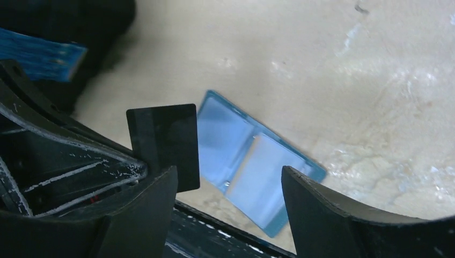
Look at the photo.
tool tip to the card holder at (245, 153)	0.116 meters
